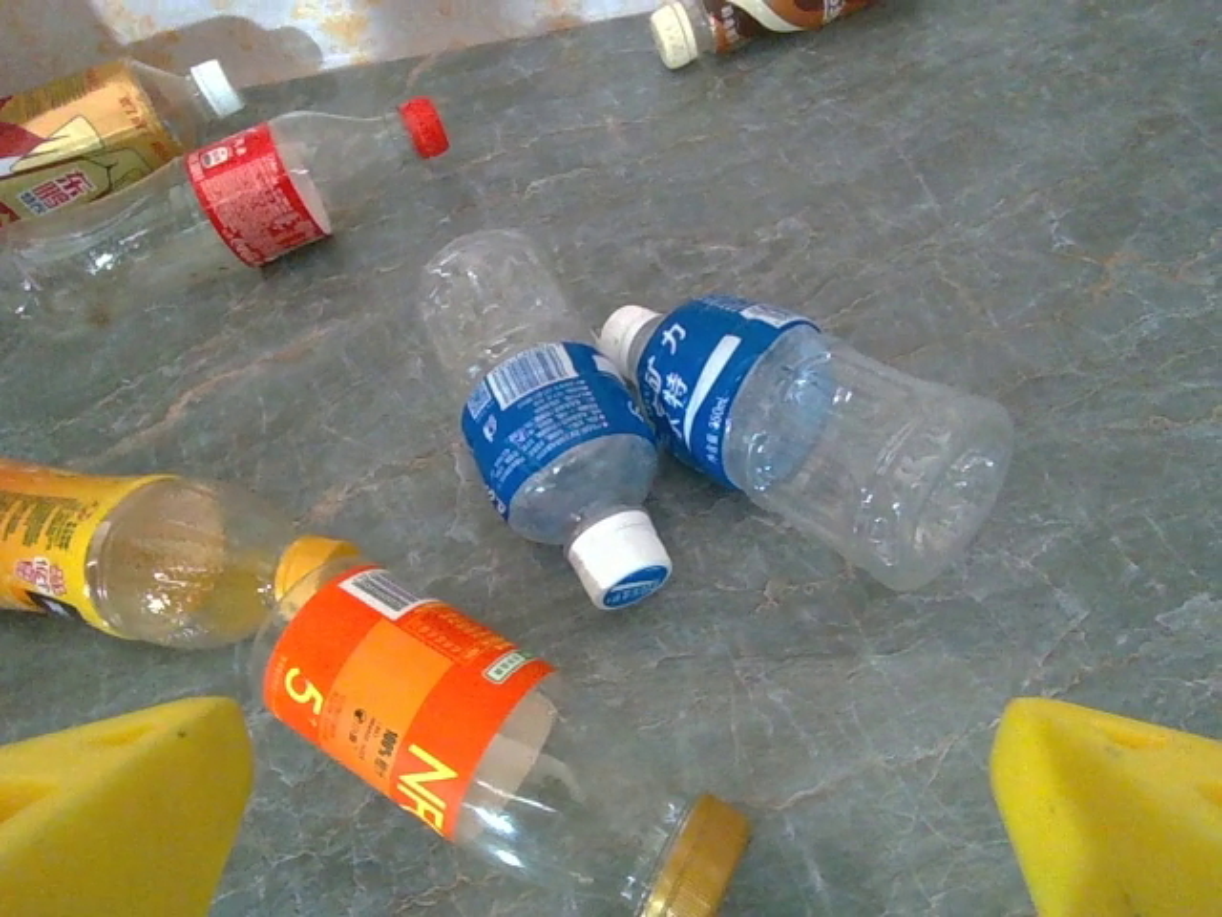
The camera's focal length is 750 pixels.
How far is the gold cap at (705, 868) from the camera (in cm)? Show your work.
True span ≈ 1.7 cm
Edge pixels: (668, 852), (729, 879)
Apparent span = √((729 - 668)² + (879 - 852)²) = 67 px
Distance from the camera = focal length × true span / apparent span = 750 × 1.7 / 67 = 19.0 cm
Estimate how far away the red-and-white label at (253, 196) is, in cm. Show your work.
True span ≈ 4.4 cm
Edge pixels: (211, 220), (288, 177)
Apparent span = √((288 - 211)² + (220 - 177)²) = 88 px
Distance from the camera = focal length × true span / apparent span = 750 × 4.4 / 88 = 37.5 cm
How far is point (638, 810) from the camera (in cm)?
21.6
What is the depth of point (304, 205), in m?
0.380
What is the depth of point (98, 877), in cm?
6.8
